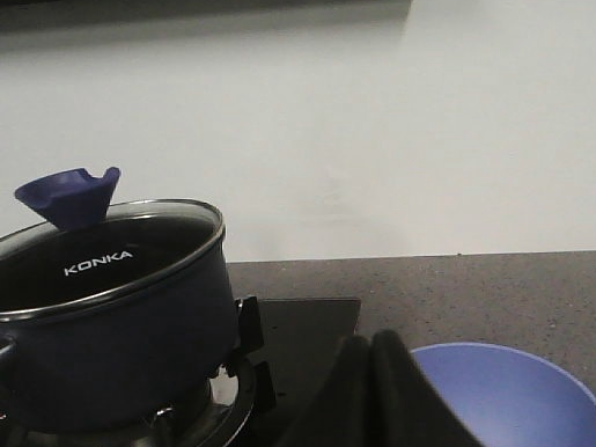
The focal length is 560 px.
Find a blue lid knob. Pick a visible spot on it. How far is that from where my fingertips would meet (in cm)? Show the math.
Where the fingertips would meet: at (378, 374), depth ≈ 11.7 cm
Blue lid knob: at (71, 198), depth ≈ 35.5 cm
Forward = object depth - fingertip depth = 35.5 - 11.7 = 23.8 cm
Right of the fingertips ≈ -19.0 cm
Down from the fingertips ≈ -4.6 cm
Total distance = sqrt(forward^2 + right^2 + down^2) = sqrt(23.8^2 + (-19.0)^2 + (-4.6)^2) = 30.8 cm
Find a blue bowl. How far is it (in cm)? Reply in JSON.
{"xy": [528, 411], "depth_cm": 35.2}
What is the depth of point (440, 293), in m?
0.57
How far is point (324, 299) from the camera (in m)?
0.57
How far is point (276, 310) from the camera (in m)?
0.56
